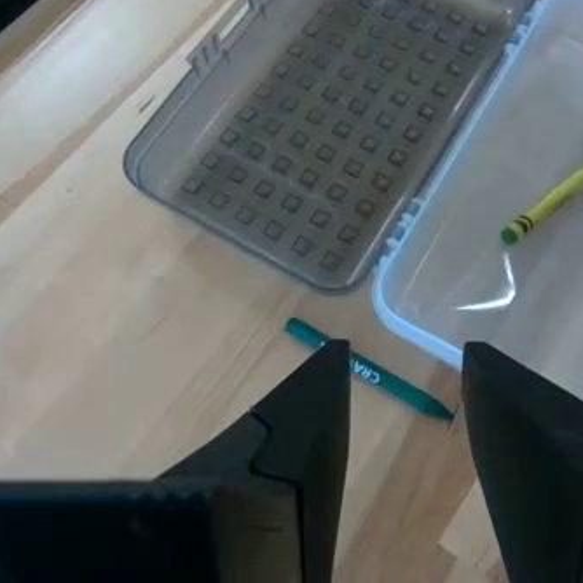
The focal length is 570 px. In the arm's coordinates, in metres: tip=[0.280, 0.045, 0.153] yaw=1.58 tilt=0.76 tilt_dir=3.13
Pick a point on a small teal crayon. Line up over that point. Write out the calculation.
Small teal crayon: pixel (369, 374)
Going straight down, the gripper lands at: (381, 458)
Error right in the image ≈ -0.005 m
Error up in the image ≈ 0.037 m
Image right, in the arm's axes = (cos(yaw), sin(yaw)) = (cos(1.58), sin(1.58)) = (-0.009, 1.000)
Image up, in the arm's axes = (-sin(yaw), cos(yaw)) = (-1.000, -0.009)
Move = error right * image right + error up * image up = -0.005 * (-0.009, 1.000) + 0.037 * (-1.000, -0.009) = (-0.037, -0.005) m
Goal = tip + move = (0.280, 0.045) + (-0.037, -0.005) = (0.243, 0.040) m
Distance to move = sqrt((-0.037)^2 + (-0.005)^2) = 0.037 m
Already lined up (within 0.02 m)? 0.037 >= 0.02, so no
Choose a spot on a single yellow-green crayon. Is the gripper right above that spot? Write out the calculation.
Single yellow-green crayon: pixel (562, 194)
Going straight down, the gripper lands at: (381, 458)
Error right in the image ≈ 0.094 m
Error up in the image ≈ 0.125 m
Image right, in the arm's axes = (cos(yaw), sin(yaw)) = (cos(1.58), sin(1.58)) = (-0.009, 1.000)
Image up, in the arm's axes = (-sin(yaw), cos(yaw)) = (-1.000, -0.009)
Move = error right * image right + error up * image up = 0.094 * (-0.009, 1.000) + 0.125 * (-1.000, -0.009) = (-0.126, 0.093) m
Goal = tip + move = (0.280, 0.045) + (-0.126, 0.093) = (0.154, 0.138) m
Distance to move = sqrt((-0.126)^2 + 0.093^2) = 0.157 m
Lined up (within 0.02 m)? 0.157 >= 0.02, so no
